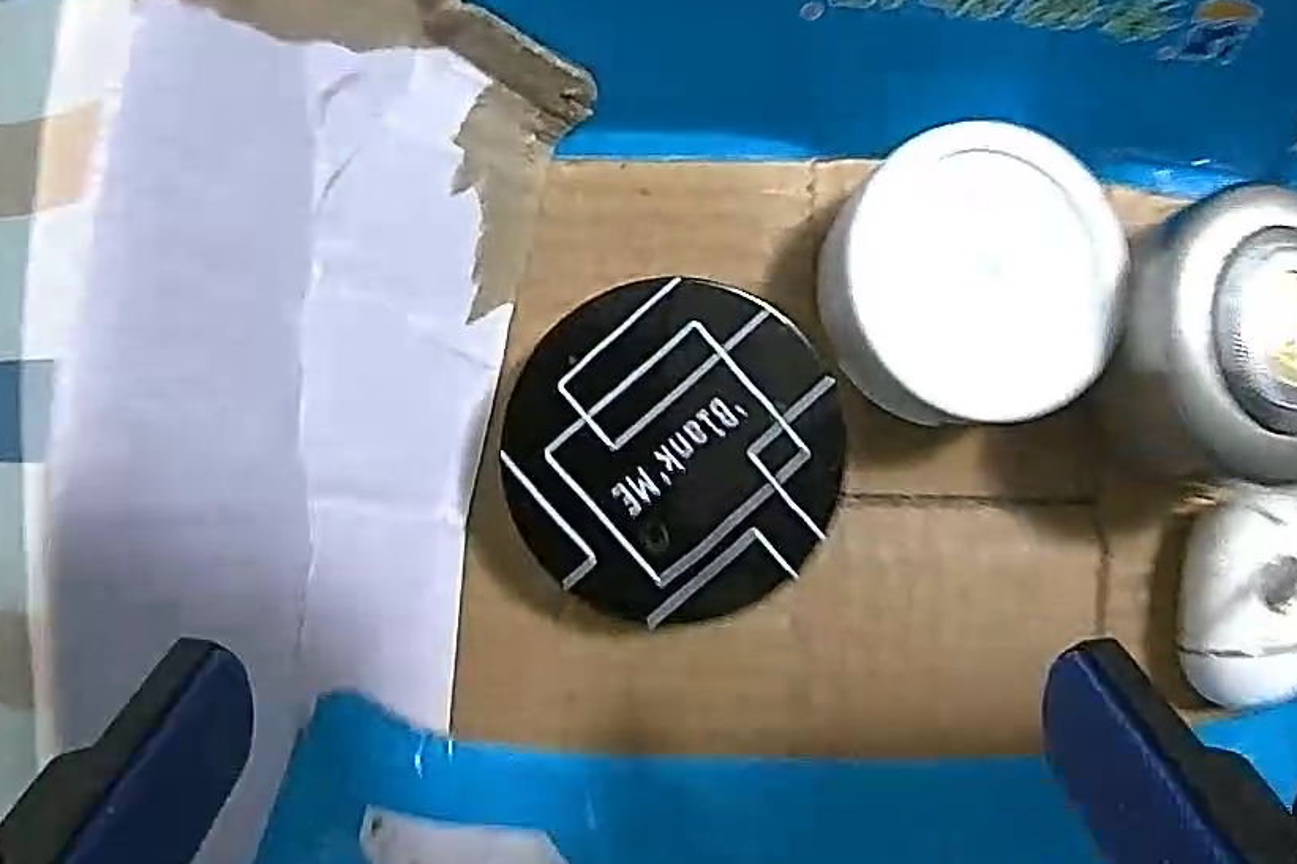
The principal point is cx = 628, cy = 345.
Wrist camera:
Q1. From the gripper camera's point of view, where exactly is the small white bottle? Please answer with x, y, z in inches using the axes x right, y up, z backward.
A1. [5.9, -2.3, -7.8]

